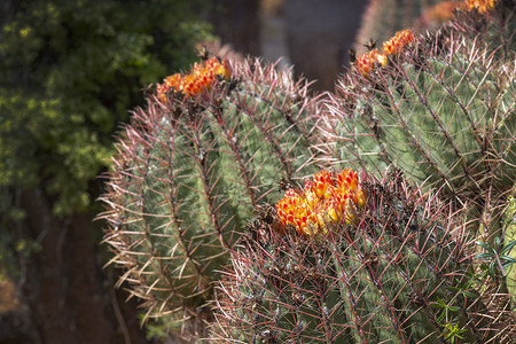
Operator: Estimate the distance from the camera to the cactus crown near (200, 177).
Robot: ~116.4 centimeters
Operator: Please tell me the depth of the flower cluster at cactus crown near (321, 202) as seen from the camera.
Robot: ~94.8 centimeters
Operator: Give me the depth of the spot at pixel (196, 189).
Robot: ~117.1 centimeters
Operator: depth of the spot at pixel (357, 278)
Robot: ~87.5 centimeters
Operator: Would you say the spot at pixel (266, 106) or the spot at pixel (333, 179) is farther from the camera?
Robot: The spot at pixel (266, 106)
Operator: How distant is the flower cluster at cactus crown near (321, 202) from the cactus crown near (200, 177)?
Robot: ~27.2 centimeters
